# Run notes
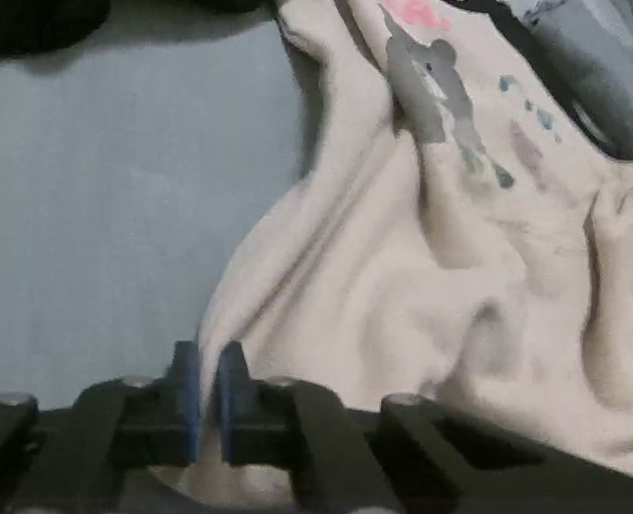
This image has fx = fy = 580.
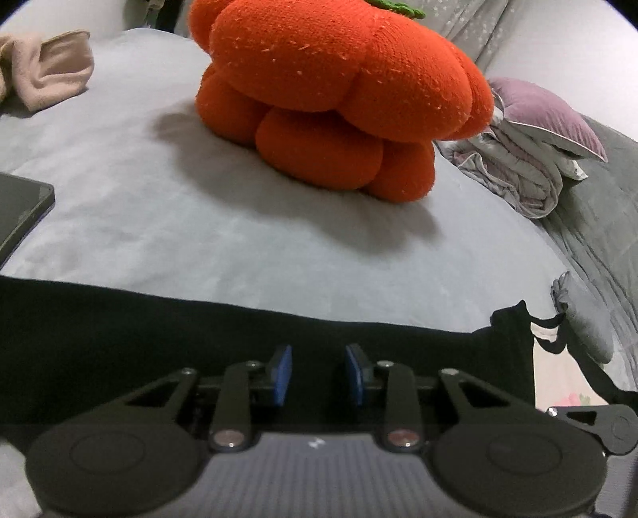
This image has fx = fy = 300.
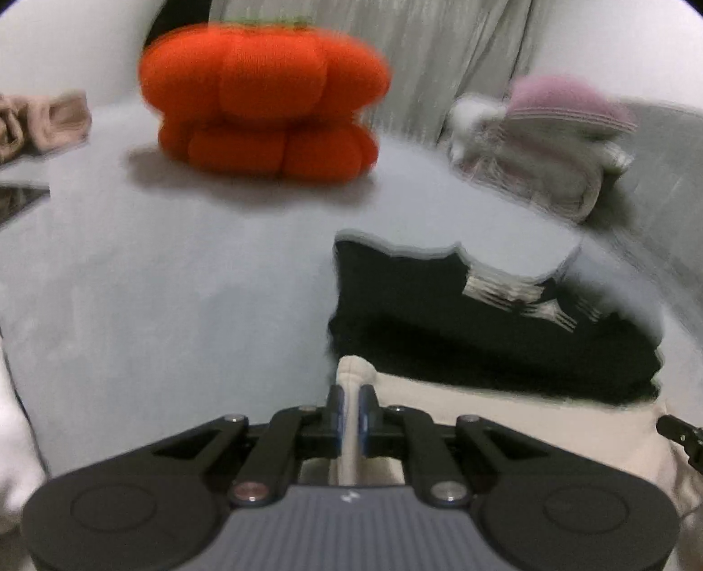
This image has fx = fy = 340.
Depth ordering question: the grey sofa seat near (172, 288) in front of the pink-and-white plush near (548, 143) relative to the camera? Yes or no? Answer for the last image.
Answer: Yes.
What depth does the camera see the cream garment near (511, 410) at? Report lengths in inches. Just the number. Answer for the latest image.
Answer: 7.2
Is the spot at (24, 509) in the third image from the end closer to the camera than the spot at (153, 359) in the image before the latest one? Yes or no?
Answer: Yes.
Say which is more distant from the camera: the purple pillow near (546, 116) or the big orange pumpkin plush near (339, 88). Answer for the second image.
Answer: purple pillow
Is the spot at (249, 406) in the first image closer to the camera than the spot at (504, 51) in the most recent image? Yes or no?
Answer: Yes.
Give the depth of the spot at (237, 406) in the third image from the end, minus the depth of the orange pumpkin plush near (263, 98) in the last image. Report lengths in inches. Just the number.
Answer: -8.4
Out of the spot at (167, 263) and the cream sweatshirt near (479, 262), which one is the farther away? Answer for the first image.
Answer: cream sweatshirt near (479, 262)
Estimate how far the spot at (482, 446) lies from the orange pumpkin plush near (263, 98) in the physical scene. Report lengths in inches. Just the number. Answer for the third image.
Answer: 14.2
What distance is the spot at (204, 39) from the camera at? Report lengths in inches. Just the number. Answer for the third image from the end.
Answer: 8.9
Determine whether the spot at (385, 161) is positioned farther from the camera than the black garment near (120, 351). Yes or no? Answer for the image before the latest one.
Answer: Yes.
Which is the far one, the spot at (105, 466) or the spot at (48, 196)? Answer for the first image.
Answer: spot at (48, 196)
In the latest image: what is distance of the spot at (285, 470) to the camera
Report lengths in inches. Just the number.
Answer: 2.6
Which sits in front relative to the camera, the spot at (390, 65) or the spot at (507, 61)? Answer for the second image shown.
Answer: spot at (390, 65)
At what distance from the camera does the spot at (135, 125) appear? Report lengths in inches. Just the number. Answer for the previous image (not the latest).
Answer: 9.7
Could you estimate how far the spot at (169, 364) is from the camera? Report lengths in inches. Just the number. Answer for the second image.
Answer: 4.7
